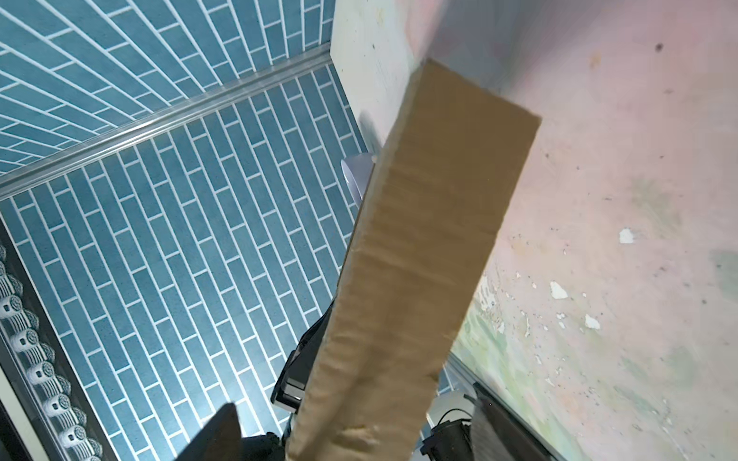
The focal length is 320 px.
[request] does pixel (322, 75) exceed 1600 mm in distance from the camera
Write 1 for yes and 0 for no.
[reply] 0
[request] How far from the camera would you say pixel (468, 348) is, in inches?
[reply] ~24.9 in
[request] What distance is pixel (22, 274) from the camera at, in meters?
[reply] ~0.675 m
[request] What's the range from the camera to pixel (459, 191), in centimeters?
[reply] ~12.4 cm
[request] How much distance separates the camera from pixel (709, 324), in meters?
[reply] ~0.192 m
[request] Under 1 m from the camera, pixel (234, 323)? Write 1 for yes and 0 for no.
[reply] 1
